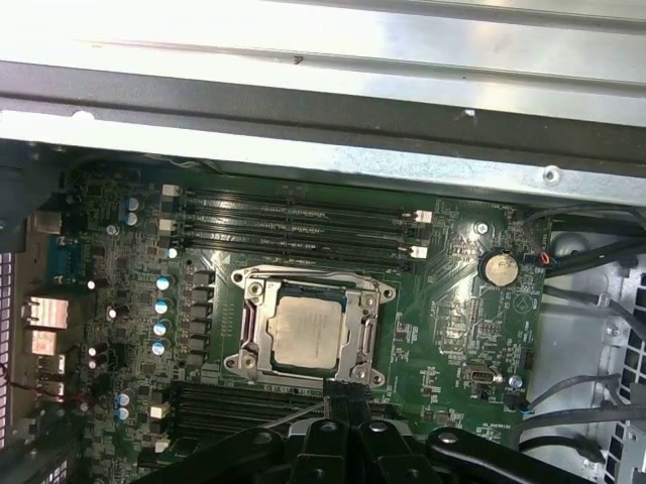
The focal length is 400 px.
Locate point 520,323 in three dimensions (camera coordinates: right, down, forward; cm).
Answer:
(12.7, 4.8, 25.3)

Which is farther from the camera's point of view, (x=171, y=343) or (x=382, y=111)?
(x=171, y=343)

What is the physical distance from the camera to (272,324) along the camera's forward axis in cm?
25.0

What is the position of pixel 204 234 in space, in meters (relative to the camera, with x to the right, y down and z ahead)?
(-0.073, -0.008, 0.251)

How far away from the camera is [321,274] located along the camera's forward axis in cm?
24.9

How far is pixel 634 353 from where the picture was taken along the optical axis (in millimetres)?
253

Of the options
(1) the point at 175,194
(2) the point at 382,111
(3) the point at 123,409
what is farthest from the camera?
(3) the point at 123,409

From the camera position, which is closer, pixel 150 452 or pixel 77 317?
pixel 77 317

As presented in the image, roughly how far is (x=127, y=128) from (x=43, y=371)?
8.66 inches

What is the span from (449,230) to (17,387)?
273mm

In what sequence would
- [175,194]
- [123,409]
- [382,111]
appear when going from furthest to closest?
[123,409] > [175,194] > [382,111]

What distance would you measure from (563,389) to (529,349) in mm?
48

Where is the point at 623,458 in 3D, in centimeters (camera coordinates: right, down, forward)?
(19.0, 13.3, 24.9)

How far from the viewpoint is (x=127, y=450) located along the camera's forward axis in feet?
0.87

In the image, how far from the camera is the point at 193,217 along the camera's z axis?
0.25m

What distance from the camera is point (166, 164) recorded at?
24.3 cm

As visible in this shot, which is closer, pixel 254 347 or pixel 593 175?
pixel 593 175

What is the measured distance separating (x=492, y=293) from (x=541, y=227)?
0.05 metres

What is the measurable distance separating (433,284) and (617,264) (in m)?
0.13

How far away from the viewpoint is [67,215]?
0.23m

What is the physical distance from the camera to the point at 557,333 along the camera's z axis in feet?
0.88

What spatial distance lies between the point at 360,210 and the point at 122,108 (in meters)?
0.17

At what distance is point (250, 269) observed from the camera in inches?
9.92
